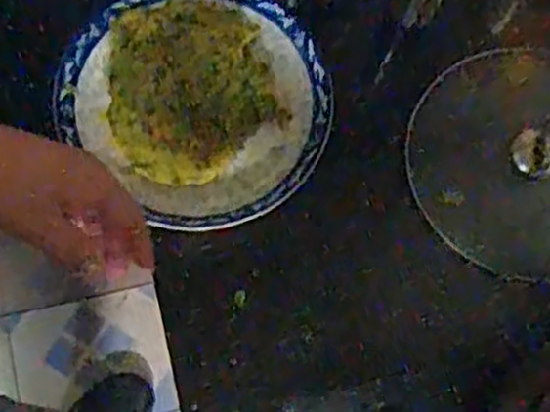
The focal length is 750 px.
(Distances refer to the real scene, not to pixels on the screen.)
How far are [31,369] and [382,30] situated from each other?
1.00 meters

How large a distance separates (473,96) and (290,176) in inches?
8.00

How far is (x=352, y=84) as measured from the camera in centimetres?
74.1

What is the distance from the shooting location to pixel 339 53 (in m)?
0.74

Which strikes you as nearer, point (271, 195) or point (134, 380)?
point (271, 195)

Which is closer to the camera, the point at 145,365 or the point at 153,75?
the point at 153,75

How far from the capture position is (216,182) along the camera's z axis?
2.334 ft

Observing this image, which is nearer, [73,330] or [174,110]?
[174,110]

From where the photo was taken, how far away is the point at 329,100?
0.74m

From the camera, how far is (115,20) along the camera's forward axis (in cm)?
74.2

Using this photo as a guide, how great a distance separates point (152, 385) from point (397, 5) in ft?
3.07

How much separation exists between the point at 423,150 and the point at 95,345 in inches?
35.70

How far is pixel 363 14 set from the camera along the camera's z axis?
0.74 meters

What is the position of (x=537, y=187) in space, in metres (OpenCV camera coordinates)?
(0.246, -0.017, 0.729)

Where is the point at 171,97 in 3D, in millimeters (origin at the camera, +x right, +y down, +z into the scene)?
(-98, -103, 705)

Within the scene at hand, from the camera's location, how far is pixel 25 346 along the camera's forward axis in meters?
1.41

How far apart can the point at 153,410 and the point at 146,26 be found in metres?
0.88

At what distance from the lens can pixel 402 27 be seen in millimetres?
735

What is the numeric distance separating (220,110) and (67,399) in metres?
0.89

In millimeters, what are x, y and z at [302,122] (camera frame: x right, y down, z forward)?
(26, -82, 739)

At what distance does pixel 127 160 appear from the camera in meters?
0.71
